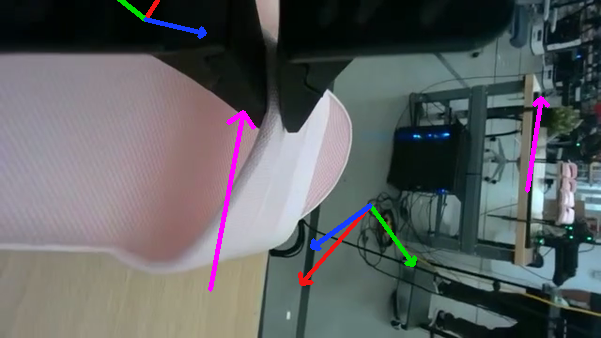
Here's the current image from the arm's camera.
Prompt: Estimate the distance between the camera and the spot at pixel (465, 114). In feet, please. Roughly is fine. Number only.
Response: 8

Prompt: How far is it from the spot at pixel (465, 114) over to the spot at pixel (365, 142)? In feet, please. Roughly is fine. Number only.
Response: 3

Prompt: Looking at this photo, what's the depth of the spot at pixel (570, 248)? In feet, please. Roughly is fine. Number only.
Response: 7

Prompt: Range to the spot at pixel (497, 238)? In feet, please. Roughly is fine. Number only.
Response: 7

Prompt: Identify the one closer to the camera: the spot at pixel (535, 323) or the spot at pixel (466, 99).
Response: spot at pixel (535, 323)

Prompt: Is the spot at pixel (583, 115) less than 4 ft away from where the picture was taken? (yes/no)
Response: no

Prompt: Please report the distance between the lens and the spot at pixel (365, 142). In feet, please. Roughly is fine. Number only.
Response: 7

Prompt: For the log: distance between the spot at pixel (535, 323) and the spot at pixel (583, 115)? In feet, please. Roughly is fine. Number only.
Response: 5

